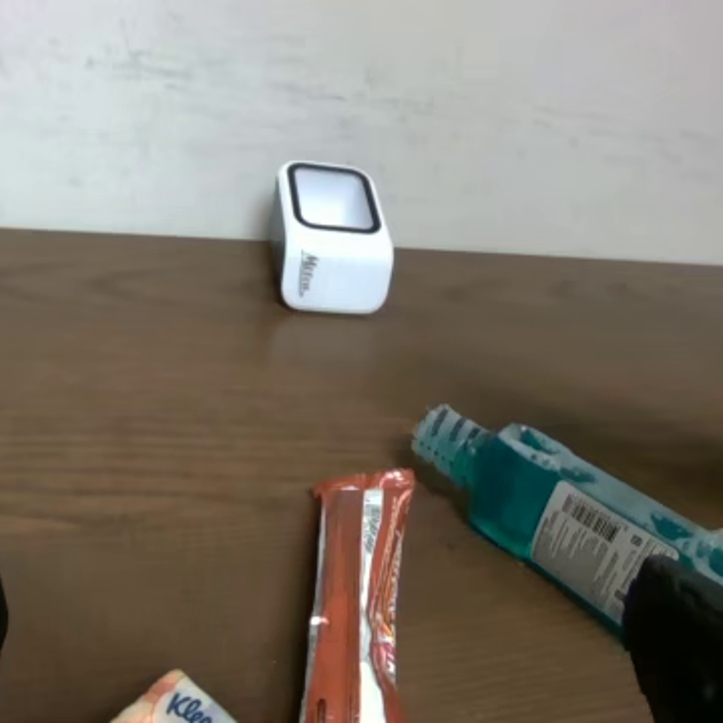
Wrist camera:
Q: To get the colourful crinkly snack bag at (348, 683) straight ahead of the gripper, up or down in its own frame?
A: Down.
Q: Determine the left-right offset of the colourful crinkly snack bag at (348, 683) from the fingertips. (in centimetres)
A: Right by 1.5 centimetres.
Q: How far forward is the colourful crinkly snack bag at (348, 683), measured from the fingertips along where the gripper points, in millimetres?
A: About 99 millimetres.
